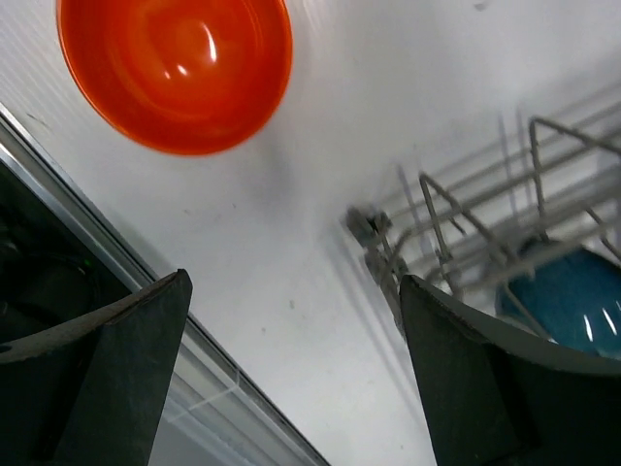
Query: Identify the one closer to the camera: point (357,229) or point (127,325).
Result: point (127,325)
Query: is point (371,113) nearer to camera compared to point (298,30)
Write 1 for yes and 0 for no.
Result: 0
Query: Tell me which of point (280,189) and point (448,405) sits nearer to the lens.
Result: point (448,405)
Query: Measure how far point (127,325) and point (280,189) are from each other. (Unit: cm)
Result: 21.1
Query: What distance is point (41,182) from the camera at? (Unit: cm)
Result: 26.4
